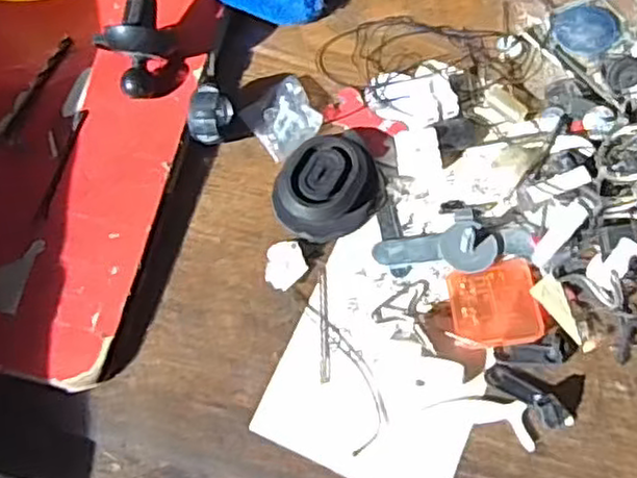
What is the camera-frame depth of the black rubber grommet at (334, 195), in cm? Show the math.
Opposite edges: (327, 133), (327, 244)
Actual span across the view ≈ 5.0 cm
Span in pixels = 244 − 133 = 111 px
Focal length ≈ 720 px
Distance from the camera = focal length × actual span / span in pixels = 720 × 5.0 / 111 = 32.4 cm
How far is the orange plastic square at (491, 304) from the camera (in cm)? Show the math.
Opposite edges: (449, 312), (544, 312)
Actual span across the view ≈ 4.0 cm
Span in pixels = 544 − 449 = 95 px
Distance from the camera = focal length × actual span / span in pixels = 720 × 4.0 / 95 = 30.3 cm
